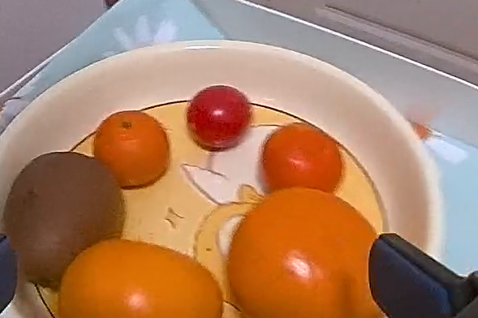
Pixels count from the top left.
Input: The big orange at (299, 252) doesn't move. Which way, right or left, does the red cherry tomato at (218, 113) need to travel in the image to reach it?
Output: right
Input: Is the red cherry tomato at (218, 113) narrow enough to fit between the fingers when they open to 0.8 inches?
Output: no
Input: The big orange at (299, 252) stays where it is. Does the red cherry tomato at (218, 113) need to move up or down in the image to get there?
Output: down
